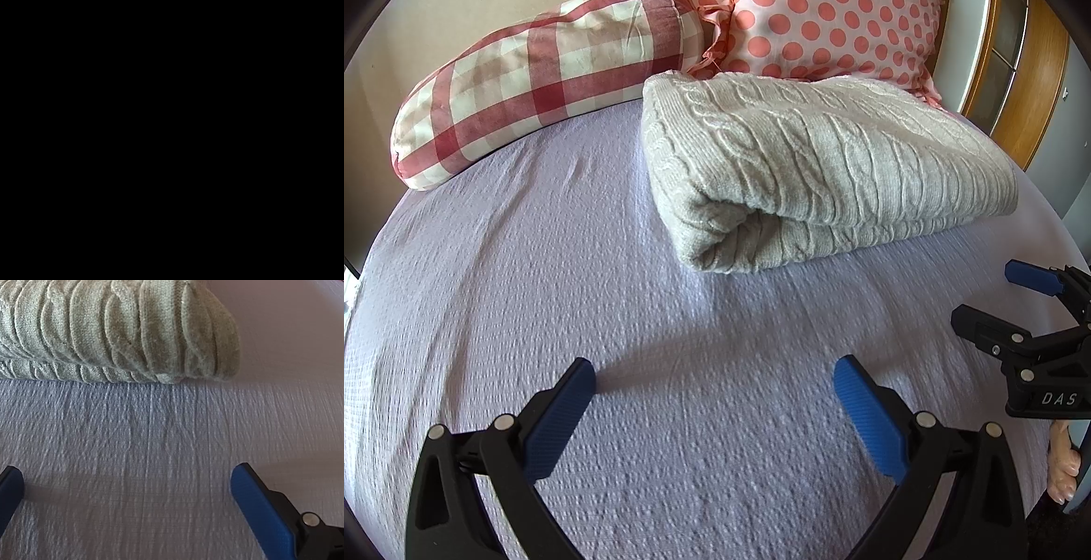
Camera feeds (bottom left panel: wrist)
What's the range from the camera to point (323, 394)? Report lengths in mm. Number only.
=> 164
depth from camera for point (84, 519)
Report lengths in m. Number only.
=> 0.104
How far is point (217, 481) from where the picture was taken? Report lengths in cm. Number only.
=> 12.3
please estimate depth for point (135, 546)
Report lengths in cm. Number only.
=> 10.2
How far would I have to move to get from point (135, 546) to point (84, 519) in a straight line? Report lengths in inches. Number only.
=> 1.0
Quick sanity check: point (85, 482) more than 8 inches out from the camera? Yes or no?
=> no
